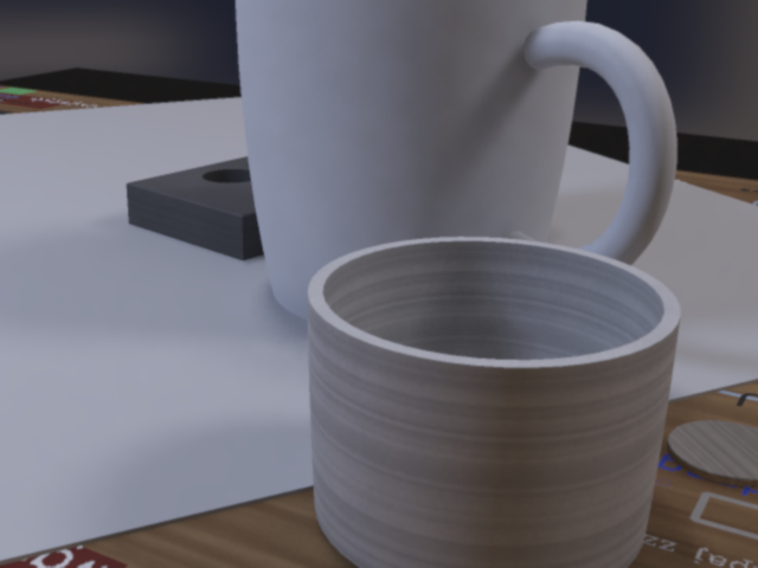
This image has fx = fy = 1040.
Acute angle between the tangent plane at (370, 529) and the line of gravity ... 3 deg
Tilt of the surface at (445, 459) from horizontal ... 89 deg
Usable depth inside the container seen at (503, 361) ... 4.0 centimetres
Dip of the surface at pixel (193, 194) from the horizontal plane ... 1 deg
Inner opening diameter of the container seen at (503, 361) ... 5.9 centimetres
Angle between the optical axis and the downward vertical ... 70 deg
